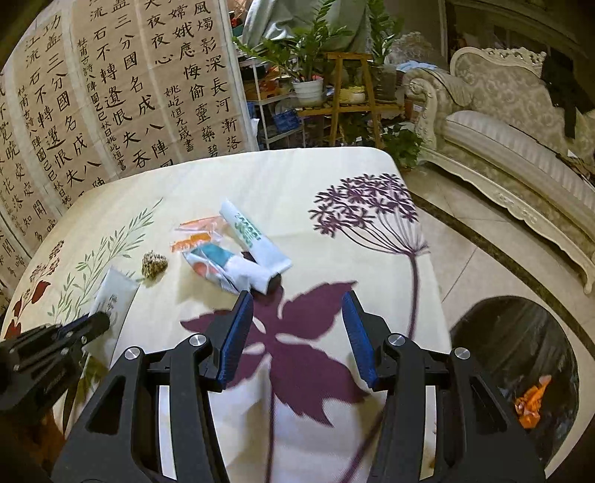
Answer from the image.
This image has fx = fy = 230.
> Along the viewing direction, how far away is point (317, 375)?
It's about 11.9 centimetres away.
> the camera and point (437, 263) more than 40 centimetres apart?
yes
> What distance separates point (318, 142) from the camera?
Roughly 134.4 centimetres.
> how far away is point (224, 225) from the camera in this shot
Its depth is about 22.6 centimetres.
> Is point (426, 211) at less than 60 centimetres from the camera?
no
